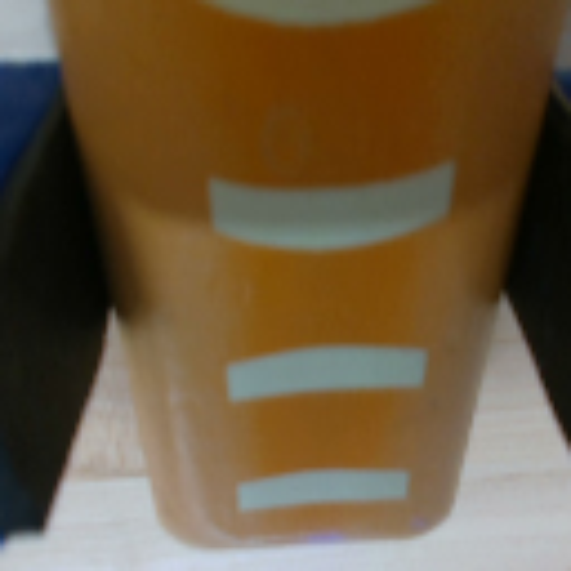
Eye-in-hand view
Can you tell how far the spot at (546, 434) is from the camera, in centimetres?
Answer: Its depth is about 11.2 centimetres.
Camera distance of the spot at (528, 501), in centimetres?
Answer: Roughly 12.3 centimetres.
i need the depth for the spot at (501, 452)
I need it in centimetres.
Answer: It's roughly 11.5 centimetres from the lens.
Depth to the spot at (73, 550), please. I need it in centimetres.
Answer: The camera is 12.8 centimetres from the spot at (73, 550).
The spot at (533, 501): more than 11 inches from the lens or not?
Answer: no
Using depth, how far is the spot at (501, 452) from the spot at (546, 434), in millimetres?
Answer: ~9 millimetres
